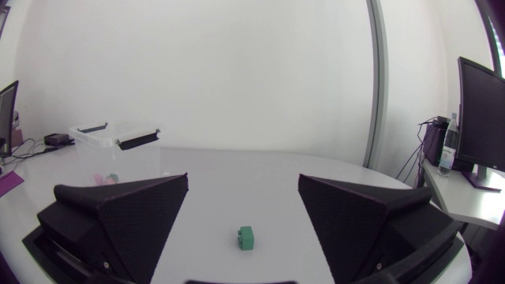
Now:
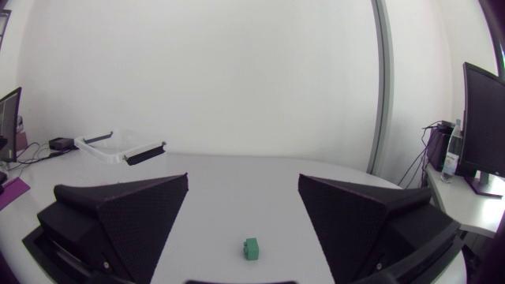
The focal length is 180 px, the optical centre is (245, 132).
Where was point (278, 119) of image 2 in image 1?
[273, 114]
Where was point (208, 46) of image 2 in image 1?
[204, 41]
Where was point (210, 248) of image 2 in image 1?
[203, 238]
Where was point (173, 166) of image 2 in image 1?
[169, 161]
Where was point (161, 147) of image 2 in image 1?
[155, 134]
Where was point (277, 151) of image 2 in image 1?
[272, 146]
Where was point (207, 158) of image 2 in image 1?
[202, 152]
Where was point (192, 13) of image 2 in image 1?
[189, 8]
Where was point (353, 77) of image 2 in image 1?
[348, 73]
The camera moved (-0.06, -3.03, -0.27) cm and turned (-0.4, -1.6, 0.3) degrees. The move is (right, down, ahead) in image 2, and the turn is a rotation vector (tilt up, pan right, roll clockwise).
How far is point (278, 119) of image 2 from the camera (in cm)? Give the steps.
Same point in image 1: (273, 114)
Lens distortion: small
Corrected for the turn = (273, 114) rotated by (0.4, 1.6, -0.3) degrees = (278, 112)
Parallax in y = 112 − 119 = -7 px, too small to triangulate
Estimated depth ≈ 79.0 cm
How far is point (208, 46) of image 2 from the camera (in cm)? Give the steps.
Same point in image 1: (204, 41)
Lens distortion: too large to triangulate
Estimated depth ≈ 71.4 cm
